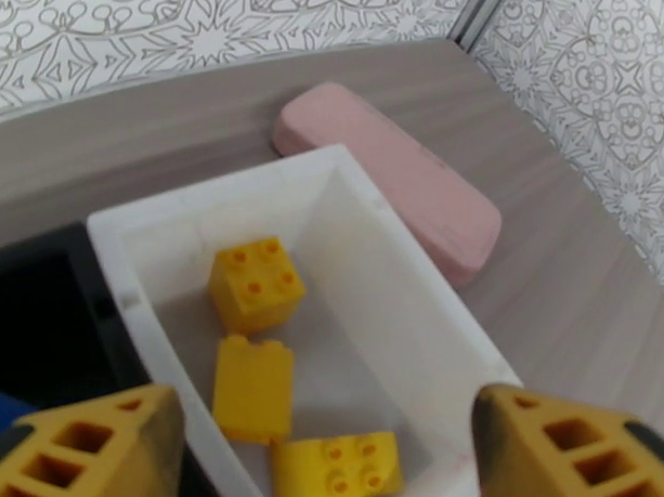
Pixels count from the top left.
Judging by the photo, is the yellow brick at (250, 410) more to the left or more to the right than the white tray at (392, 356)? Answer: left
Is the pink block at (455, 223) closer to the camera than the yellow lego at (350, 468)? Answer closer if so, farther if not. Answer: farther
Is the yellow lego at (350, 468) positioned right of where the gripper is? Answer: yep
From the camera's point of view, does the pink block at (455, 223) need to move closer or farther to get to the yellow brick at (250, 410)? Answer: closer
